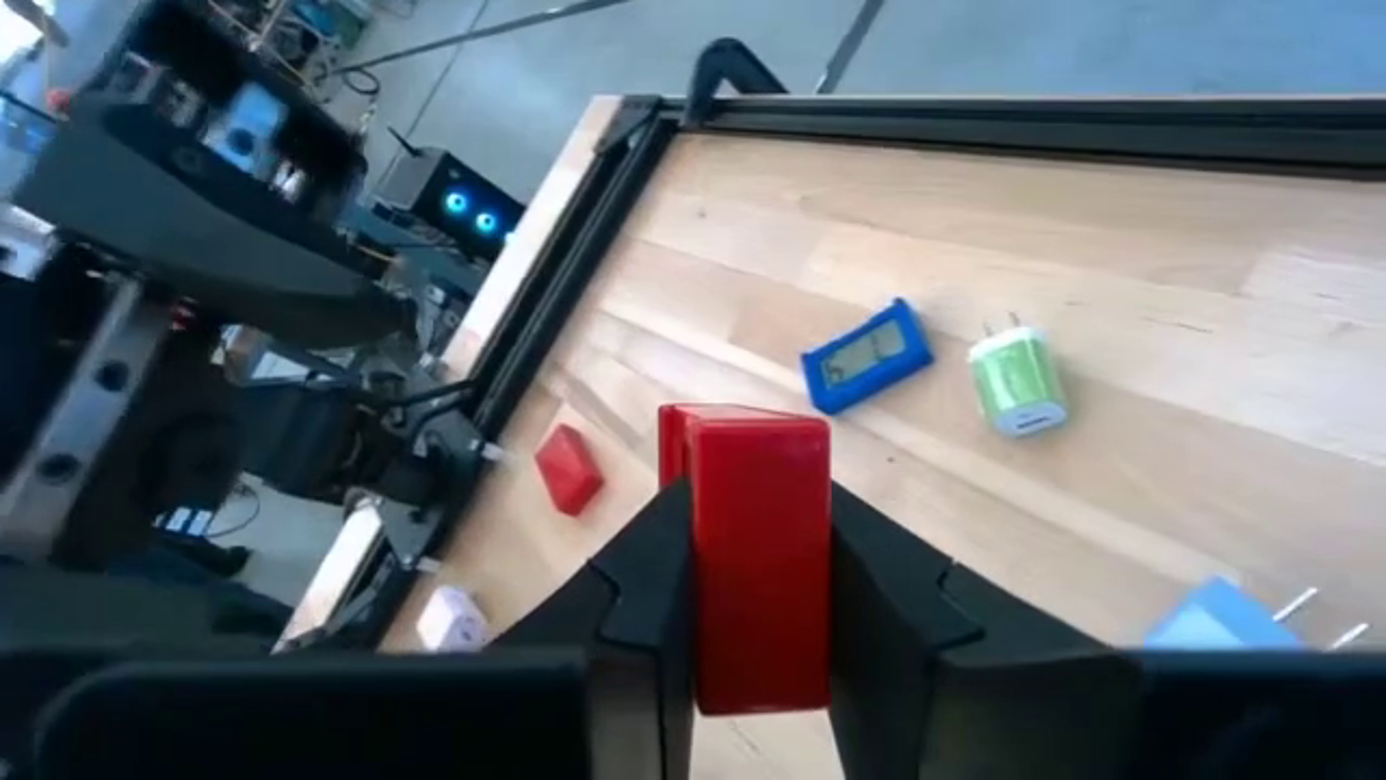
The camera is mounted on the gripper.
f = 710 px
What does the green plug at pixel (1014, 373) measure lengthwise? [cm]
4.3 centimetres.
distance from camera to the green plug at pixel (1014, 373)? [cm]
28.1 centimetres.
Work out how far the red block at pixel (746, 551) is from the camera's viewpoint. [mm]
83 millimetres.
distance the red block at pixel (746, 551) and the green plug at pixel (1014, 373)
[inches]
9.3 inches.
